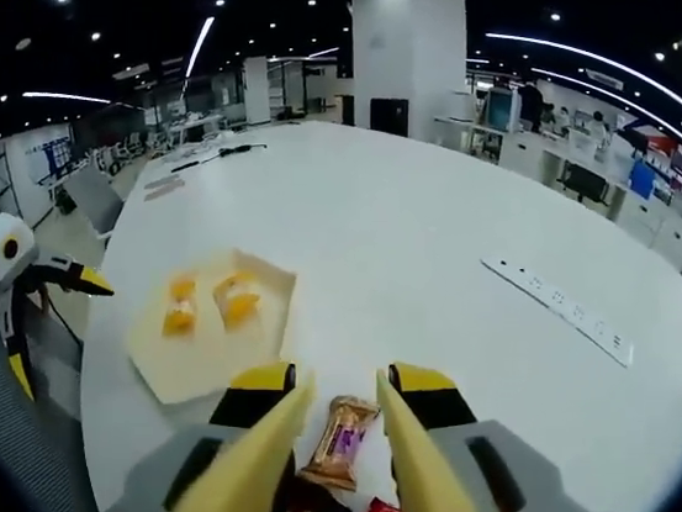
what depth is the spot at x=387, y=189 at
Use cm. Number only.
57.1

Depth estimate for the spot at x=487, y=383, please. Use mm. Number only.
200

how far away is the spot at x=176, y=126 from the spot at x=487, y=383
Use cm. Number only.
609.7

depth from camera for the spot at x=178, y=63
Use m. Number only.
4.031

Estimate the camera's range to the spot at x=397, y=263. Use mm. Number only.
354

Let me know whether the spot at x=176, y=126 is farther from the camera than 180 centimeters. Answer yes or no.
yes

